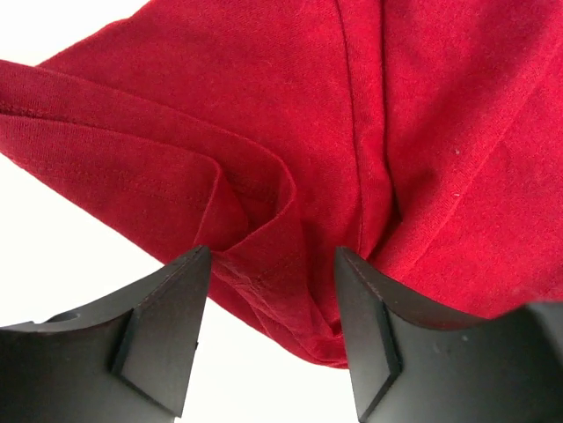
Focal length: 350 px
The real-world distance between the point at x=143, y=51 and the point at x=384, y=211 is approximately 0.130 m.
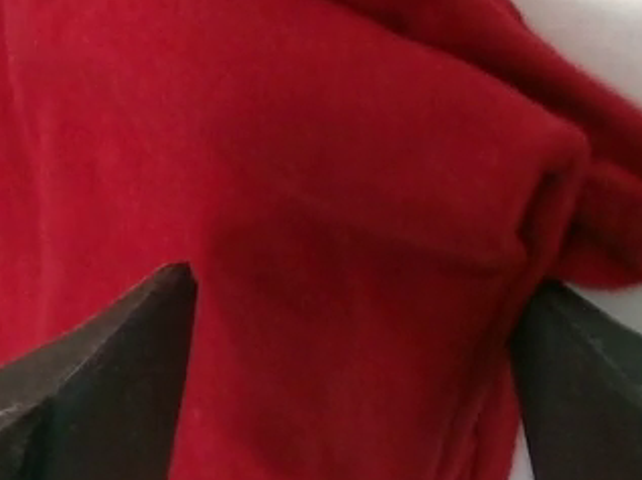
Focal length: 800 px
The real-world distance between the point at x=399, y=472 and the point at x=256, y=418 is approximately 0.039 m.
